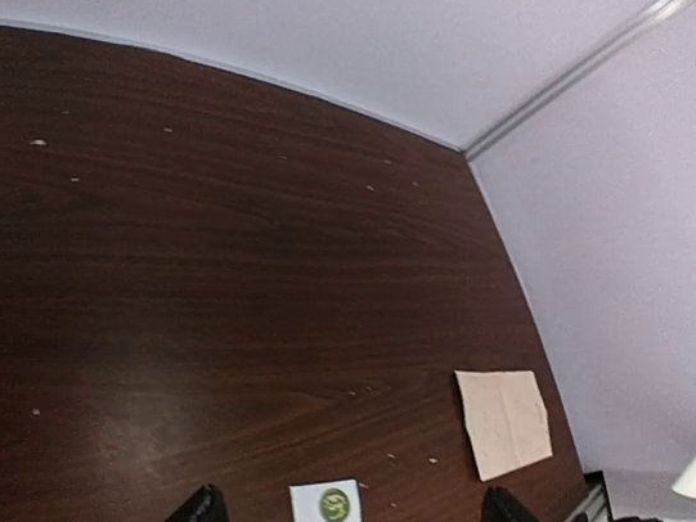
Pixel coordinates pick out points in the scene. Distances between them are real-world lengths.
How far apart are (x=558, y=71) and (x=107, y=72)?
0.77 m

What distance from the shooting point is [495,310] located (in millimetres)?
647

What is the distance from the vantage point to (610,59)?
0.67 metres

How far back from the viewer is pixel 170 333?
324mm

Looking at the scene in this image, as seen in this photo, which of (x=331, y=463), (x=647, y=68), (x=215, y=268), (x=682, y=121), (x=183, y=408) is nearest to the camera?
(x=183, y=408)

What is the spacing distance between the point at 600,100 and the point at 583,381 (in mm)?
527

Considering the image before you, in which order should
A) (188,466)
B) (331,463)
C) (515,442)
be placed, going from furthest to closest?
(515,442) → (331,463) → (188,466)

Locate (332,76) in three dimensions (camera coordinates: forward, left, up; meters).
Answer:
(0.626, 0.024, 0.284)

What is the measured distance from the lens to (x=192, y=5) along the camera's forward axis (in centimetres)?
44.7

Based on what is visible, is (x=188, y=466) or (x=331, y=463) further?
(x=331, y=463)

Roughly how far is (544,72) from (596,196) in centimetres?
25.7

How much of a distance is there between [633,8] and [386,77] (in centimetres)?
50.3

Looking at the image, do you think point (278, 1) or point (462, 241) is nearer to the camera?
point (278, 1)

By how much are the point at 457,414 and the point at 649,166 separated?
0.55m

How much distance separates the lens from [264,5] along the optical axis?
1.581 ft

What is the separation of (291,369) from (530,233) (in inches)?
23.98

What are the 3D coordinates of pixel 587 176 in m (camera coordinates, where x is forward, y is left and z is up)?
(0.715, -0.444, 0.162)

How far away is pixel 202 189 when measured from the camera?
1.354 ft

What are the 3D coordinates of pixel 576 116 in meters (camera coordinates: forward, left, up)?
(0.730, -0.441, 0.285)

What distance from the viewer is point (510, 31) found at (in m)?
0.62

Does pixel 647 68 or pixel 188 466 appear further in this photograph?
pixel 647 68

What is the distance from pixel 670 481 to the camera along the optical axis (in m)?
0.53

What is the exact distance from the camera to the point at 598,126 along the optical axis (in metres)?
0.70
